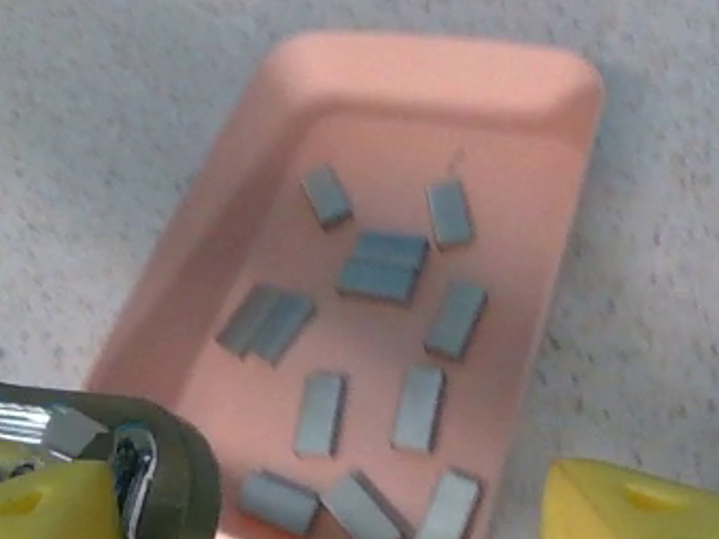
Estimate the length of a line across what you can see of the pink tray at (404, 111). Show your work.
True size ≈ 13.0 cm
Edges: (166, 231), (537, 339)
Size in the image = √((537 − 166)² + (339 − 231)²) = 386 px
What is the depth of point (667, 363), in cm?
25.2
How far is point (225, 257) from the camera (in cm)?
31.2
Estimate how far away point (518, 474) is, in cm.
24.7
